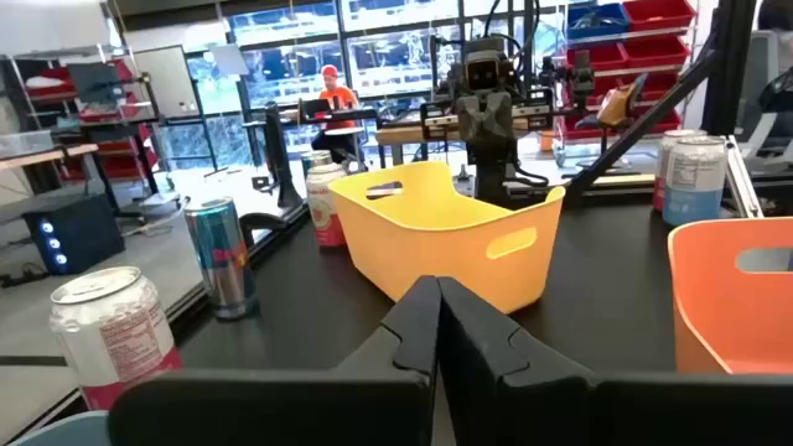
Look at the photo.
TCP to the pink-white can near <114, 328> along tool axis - 137 millimeters
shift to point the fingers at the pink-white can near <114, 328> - left 209 millimeters, down 105 millimeters
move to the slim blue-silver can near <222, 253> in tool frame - left 210 millimeters, down 124 millimeters, forward 311 millimeters
